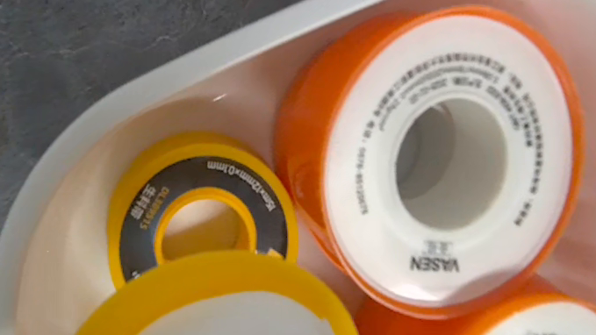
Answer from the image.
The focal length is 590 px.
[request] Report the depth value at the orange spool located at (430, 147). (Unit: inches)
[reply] 6.0
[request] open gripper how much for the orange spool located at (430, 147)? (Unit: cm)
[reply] 7.2
